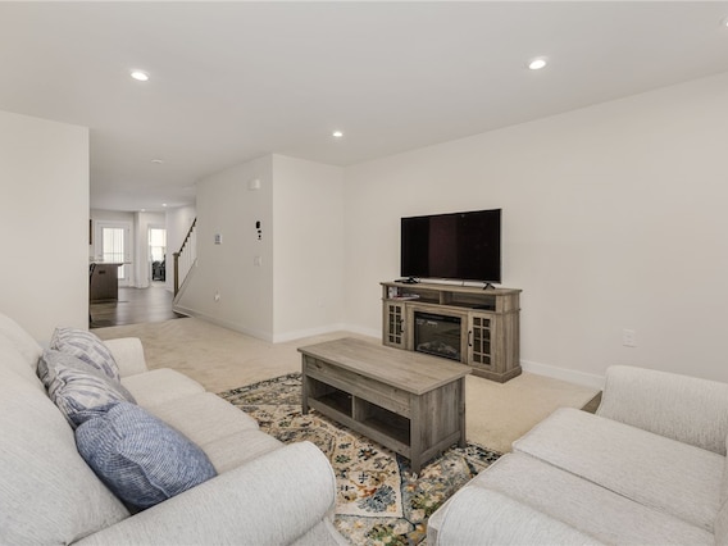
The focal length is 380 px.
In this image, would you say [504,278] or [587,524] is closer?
[587,524]

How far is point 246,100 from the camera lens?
3.18 meters

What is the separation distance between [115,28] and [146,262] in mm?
11100

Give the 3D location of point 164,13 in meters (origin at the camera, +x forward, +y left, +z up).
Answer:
(2.03, 1.06, 1.38)

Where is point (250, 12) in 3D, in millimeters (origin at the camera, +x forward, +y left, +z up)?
(2020, 601, 1383)

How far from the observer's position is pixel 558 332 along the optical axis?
3517 millimetres

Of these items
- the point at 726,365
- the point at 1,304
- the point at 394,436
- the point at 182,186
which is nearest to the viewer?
the point at 394,436

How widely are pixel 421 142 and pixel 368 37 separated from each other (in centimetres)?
223

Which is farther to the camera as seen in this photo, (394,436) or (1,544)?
(394,436)

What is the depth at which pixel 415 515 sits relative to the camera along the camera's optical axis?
1.65 metres

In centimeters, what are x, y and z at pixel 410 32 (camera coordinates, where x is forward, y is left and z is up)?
(221, -27, 140)

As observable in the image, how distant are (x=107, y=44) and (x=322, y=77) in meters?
1.34

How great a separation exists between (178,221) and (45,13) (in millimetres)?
8852

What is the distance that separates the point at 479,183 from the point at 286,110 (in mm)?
2108

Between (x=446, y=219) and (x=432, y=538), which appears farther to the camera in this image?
(x=446, y=219)

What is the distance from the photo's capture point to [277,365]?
3.86 meters

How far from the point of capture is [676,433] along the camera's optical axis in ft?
5.08

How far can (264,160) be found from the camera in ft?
16.4

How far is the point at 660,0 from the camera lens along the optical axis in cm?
193

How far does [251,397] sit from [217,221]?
12.6 ft

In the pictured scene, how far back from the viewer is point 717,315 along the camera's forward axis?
2742mm

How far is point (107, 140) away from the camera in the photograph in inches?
168

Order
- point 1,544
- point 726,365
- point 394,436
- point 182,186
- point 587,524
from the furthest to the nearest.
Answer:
point 182,186
point 726,365
point 394,436
point 587,524
point 1,544
